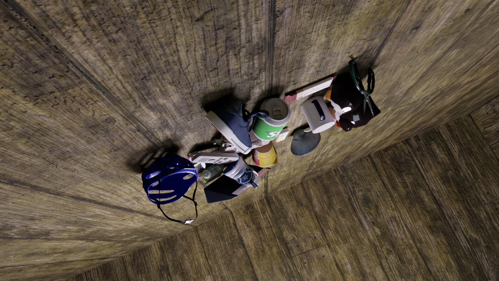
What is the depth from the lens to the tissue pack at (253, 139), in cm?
121.6
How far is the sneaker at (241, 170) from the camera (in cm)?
136.1
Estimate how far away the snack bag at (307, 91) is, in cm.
104.4
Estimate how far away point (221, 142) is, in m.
1.11
